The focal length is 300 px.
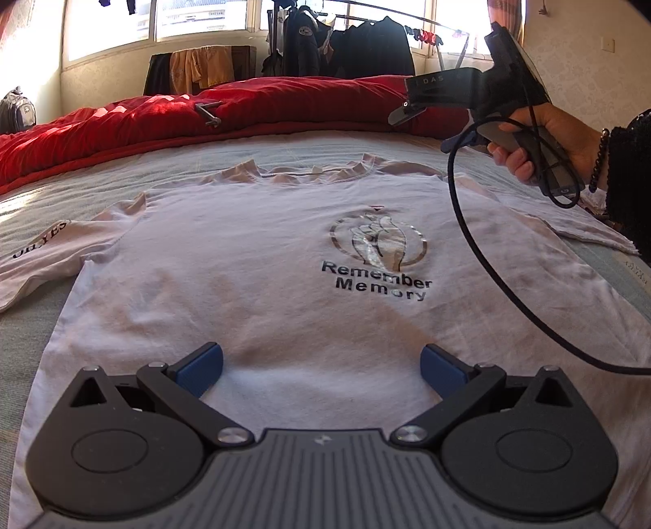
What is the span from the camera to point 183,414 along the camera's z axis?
0.067 metres

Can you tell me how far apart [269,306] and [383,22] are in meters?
2.003

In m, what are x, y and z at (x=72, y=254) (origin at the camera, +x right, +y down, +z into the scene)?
(-0.223, -0.018, 0.203)

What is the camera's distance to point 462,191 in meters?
0.365

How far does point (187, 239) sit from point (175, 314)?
87 millimetres

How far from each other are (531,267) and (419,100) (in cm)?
19.3

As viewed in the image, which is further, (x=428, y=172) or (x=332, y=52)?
(x=332, y=52)

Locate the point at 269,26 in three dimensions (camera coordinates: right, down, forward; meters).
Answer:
(-0.333, -1.573, 1.428)

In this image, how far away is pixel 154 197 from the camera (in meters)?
0.310

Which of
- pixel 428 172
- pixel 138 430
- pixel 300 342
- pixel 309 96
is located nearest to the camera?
pixel 138 430

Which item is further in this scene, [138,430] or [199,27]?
[199,27]

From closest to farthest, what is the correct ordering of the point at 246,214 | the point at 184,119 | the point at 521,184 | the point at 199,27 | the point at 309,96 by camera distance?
the point at 246,214
the point at 521,184
the point at 184,119
the point at 309,96
the point at 199,27

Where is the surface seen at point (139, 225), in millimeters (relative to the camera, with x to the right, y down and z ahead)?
(-172, -46, 247)

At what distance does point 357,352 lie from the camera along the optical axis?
0.485 ft

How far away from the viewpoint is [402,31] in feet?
4.273

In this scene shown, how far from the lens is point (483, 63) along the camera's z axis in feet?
5.077

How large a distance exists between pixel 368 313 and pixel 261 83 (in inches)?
33.75

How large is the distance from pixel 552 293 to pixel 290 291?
20.6 cm

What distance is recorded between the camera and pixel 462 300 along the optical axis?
182mm

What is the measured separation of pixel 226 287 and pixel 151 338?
0.058 meters

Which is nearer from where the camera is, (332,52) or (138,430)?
(138,430)

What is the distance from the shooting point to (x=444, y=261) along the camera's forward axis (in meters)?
0.216

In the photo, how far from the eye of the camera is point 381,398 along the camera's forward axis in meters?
0.126
